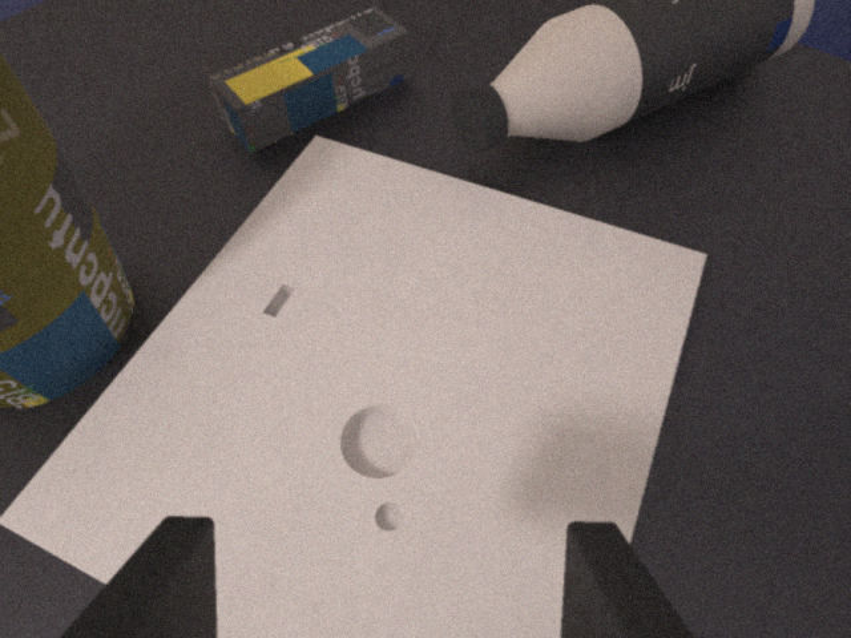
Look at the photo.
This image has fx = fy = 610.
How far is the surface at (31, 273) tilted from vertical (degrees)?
3°

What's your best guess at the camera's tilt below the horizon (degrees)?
56°

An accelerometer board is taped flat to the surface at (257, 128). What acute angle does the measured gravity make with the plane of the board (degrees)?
0°

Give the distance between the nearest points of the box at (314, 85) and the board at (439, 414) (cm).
2 centimetres

